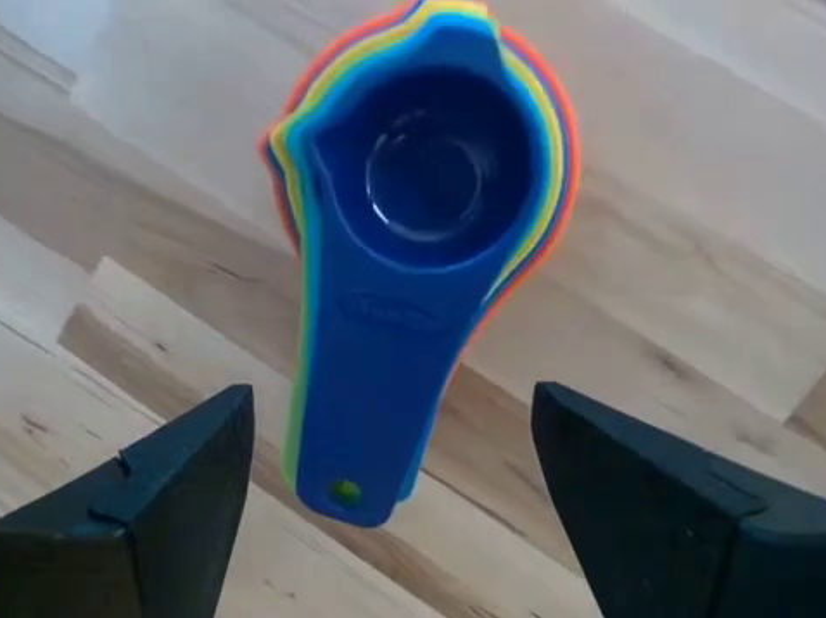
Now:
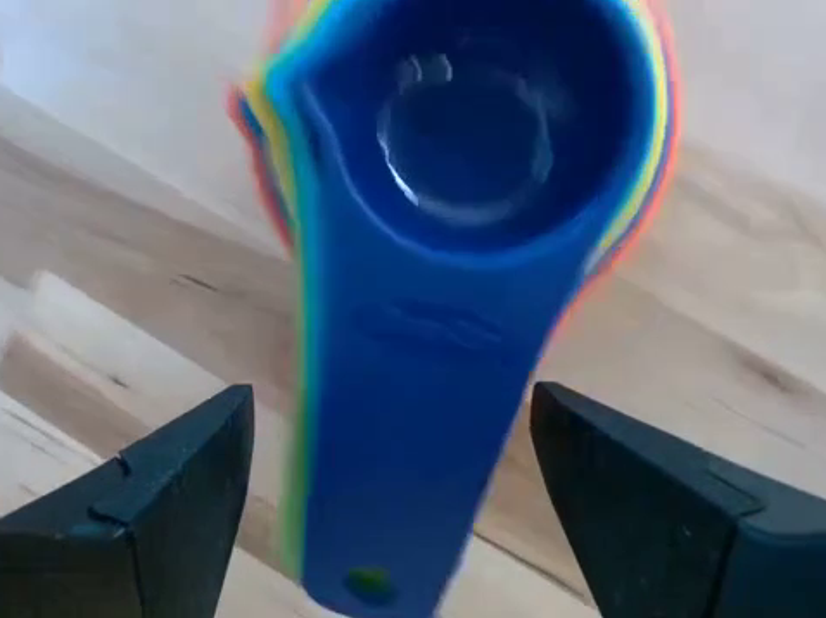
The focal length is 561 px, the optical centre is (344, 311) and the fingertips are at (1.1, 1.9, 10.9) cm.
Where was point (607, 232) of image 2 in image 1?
[514, 254]
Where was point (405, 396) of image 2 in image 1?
[370, 360]
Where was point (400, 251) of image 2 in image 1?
[373, 261]
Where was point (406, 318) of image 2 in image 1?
[376, 308]
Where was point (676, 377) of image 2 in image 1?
[594, 359]
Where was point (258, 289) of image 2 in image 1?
[272, 278]
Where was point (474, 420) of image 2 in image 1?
[415, 377]
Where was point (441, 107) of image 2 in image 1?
[410, 161]
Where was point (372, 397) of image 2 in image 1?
[347, 360]
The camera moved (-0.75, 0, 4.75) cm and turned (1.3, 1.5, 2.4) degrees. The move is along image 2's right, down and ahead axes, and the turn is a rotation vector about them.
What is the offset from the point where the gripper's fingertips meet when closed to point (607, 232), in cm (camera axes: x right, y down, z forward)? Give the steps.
Same point in image 1: (514, 254)
Lens distortion: small
Without the rotation = (514, 254) rotated by (-1.3, -1.5, -2.4) degrees = (496, 261)
Parallax in x = 496 - 607 = -111 px
Pixels from centre = 496 - 344 = 152 px
Depth = (focal length · move right - pixels from centre · move ahead) / parallax = (561 · (-0.75) - 152 · 4.75) / (-111) = (-420.75 - 722) / (-111) = -1142.75 / (-111) = 10.3 cm
Right of the camera = (x - centre x) · depth / focal length = (607 - 344) · 10.3 / 561 = 4.8 cm
Down from the camera = (y - centre y) · depth / focal length = (232 - 311) · 10.3 / 561 = -1.5 cm
Offset = (right, down, depth) - fingertips = (4.8, -1.5, 10.3) - (1.1, 1.9, 10.9) = (3.7, -3.4, -0.6) cm
Would closing now pinch that exact spot? no
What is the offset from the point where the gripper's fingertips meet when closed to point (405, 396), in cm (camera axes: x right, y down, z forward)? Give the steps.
Same point in image 1: (370, 360)
Lens distortion: small
Without the rotation = (370, 360) rotated by (-1.3, -1.5, -2.4) degrees = (358, 372)
Parallax in x = 358 - 405 = -47 px
Pixels from centre = 358 - 344 = 14 px
Depth = (focal length · move right - pixels from centre · move ahead) / parallax = (561 · (-0.75) - 14 · 4.75) / (-47) = (-420.75 - 66.5) / (-47) = -487.25 / (-47) = 10.4 cm
Right of the camera = (x - centre x) · depth / focal length = (405 - 344) · 10.4 / 561 = 1.1 cm
Down from the camera = (y - centre y) · depth / focal length = (396 - 311) · 10.4 / 561 = 1.6 cm
Offset = (right, down, depth) - fingertips = (1.1, 1.6, 10.4) - (1.1, 1.9, 10.9) = (0.0, -0.3, -0.5) cm
Would closing now pinch that exact spot? yes
